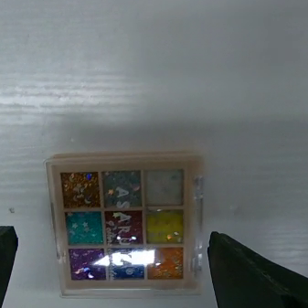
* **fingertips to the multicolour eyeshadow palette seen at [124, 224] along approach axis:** 17 mm
